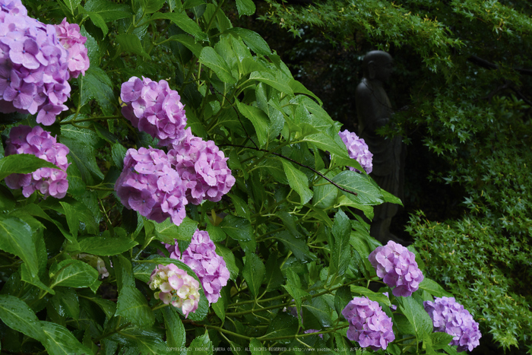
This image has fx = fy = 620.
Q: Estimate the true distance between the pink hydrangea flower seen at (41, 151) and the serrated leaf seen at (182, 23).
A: About 17.0 inches, straight-line.
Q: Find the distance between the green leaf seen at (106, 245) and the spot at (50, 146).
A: Straight line: 7.6 inches.
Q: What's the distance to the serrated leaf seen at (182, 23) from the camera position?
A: About 50.3 inches.
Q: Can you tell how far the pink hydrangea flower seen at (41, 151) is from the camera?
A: It's roughly 39.8 inches from the lens.
